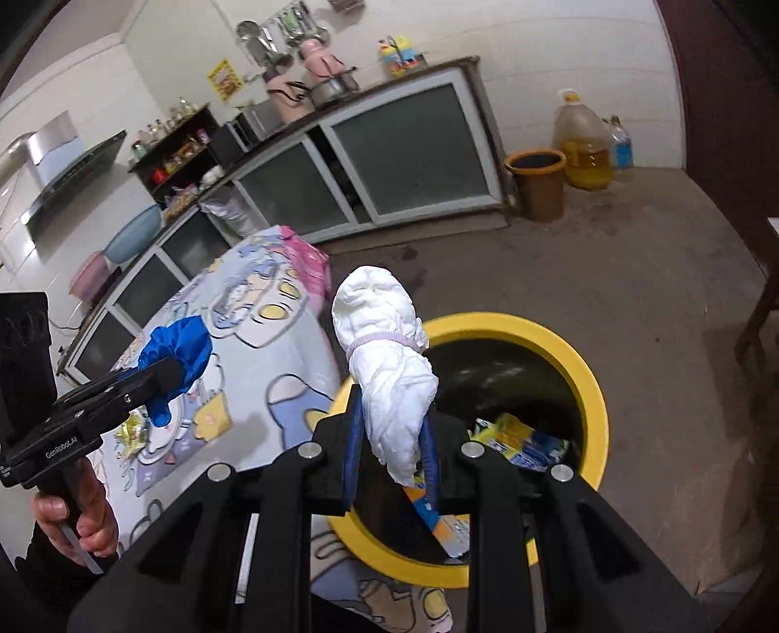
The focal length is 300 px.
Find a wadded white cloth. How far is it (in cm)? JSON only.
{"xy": [371, 306], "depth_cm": 13.3}
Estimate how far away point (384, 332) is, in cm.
12.8
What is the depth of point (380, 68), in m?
1.172
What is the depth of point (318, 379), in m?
0.390
